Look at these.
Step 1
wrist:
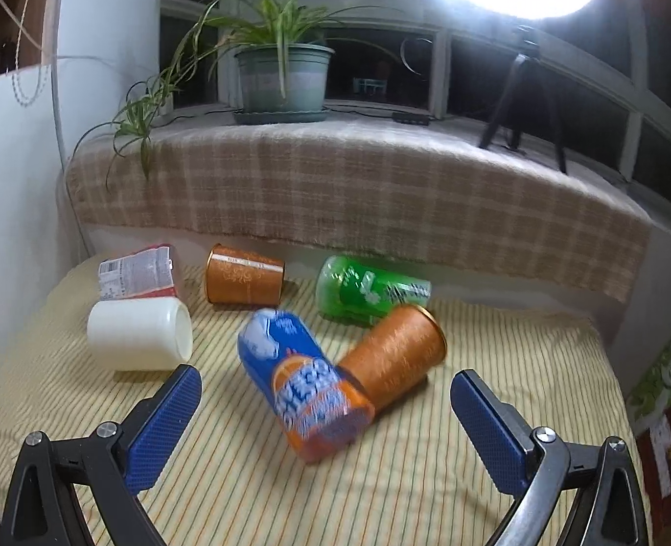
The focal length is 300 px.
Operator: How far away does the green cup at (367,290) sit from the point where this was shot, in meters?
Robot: 0.301 meters
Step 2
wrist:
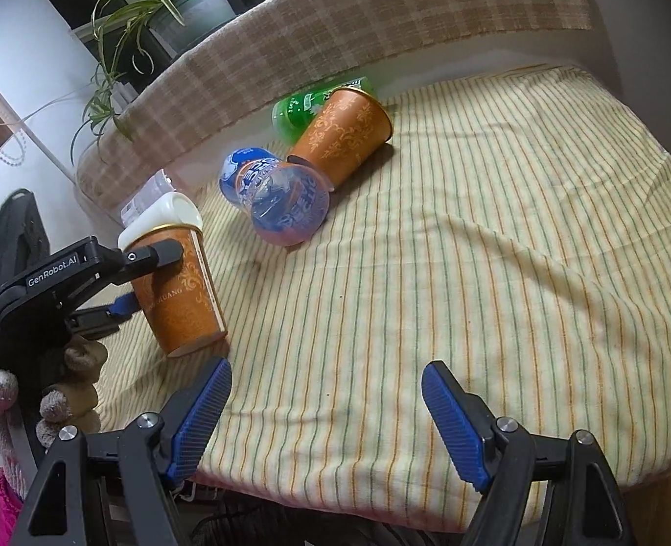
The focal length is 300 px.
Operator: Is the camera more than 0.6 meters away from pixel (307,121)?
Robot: nope
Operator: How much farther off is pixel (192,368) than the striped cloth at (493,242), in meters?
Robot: 0.051 meters
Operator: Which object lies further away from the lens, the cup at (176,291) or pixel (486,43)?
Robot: pixel (486,43)
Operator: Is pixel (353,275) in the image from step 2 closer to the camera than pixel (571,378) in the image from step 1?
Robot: yep
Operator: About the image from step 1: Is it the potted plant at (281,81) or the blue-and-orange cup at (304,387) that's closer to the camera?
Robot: the blue-and-orange cup
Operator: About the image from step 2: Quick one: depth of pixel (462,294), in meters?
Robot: 0.160 meters
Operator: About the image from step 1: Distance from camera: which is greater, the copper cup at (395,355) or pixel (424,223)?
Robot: pixel (424,223)
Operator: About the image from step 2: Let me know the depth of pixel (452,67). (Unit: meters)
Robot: 0.289 meters
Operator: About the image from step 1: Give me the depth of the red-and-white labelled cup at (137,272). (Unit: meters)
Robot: 0.278 meters
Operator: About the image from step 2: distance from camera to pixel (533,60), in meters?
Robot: 0.248 meters
